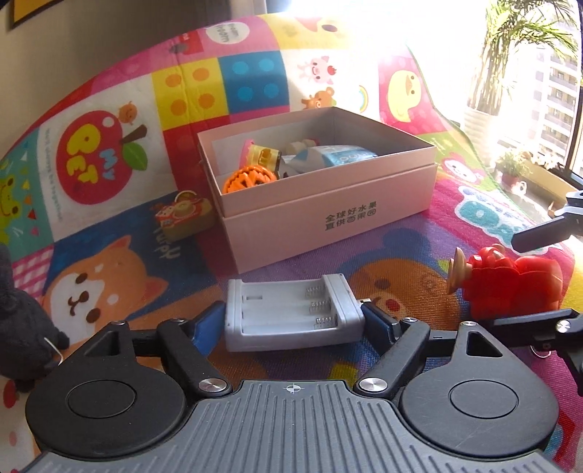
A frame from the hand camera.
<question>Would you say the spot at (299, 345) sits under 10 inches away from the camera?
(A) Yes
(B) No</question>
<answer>(A)</answer>
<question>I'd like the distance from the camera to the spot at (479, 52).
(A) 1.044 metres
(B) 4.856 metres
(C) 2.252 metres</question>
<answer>(A)</answer>
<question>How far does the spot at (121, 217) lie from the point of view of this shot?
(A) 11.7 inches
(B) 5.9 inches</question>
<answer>(A)</answer>
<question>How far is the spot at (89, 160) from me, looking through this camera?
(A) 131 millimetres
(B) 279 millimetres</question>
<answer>(B)</answer>
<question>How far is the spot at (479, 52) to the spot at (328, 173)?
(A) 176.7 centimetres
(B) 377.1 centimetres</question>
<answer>(A)</answer>
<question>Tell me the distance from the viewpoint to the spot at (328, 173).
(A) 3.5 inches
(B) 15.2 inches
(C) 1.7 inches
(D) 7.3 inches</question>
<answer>(D)</answer>
